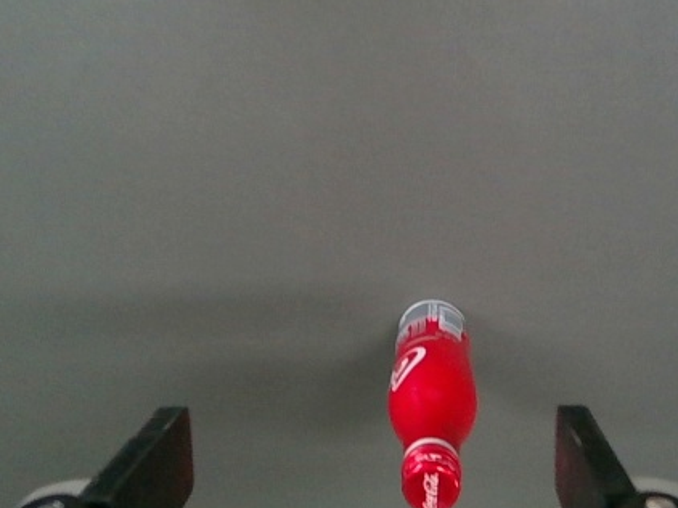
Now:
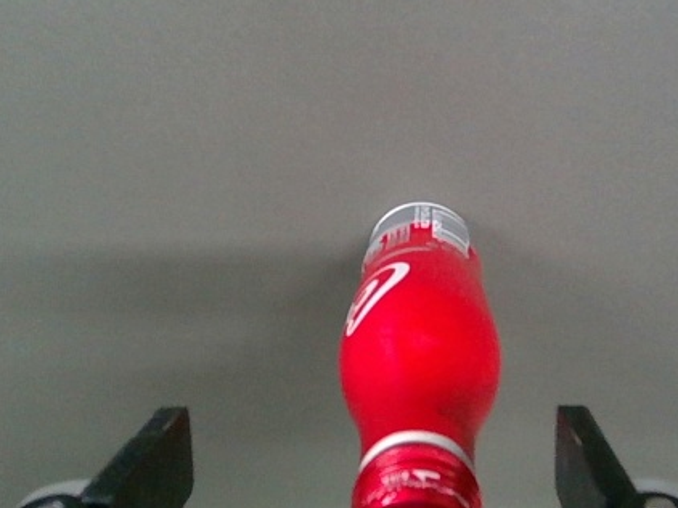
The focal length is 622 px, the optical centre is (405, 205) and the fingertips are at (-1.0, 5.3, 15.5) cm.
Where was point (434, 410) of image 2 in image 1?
[439, 428]
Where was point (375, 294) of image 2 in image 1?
[407, 367]
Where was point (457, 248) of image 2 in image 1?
[453, 335]
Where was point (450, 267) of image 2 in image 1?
[449, 348]
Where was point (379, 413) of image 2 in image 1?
[412, 430]
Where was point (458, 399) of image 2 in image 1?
[450, 426]
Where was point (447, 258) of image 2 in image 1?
[447, 342]
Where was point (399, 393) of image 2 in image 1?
[421, 420]
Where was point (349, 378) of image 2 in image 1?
[394, 414]
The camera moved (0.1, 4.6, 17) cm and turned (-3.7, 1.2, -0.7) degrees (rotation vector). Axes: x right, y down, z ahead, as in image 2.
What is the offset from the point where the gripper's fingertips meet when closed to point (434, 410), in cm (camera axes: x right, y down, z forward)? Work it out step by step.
Match in image 1: (439, 428)
Lens distortion: small, but the parallax is too slight for a reliable depth
Estimated depth ≈ 16.0 cm
Right of the camera = (x − centre x) × depth / focal length = (434 − 405) × 16.0 / 622 = 0.7 cm
Down from the camera = (y − centre y) × depth / focal length = (410 − 205) × 16.0 / 622 = 5.3 cm
Offset = (right, down, depth) − fingertips = (0.7, 5.3, 16.0) − (-1.0, 5.3, 15.5) = (1.7, 0.0, 0.5) cm
Between the fingers? maybe
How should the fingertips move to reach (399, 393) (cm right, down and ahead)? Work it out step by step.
Match in image 1: (421, 420)
Lens distortion: small, but the parallax is too slight for a reliable depth
Estimated depth ≈ 16.3 cm
Right of the camera = (x − centre x) × depth / focal length = (399 − 405) × 16.3 / 622 = -0.2 cm
Down from the camera = (y − centre y) × depth / focal length = (393 − 205) × 16.3 / 622 = 4.9 cm
Offset = (right, down, depth) − fingertips = (-0.2, 4.9, 16.3) − (-1.0, 5.3, 15.5) = (0.8, -0.4, 0.8) cm
Between the fingers? maybe
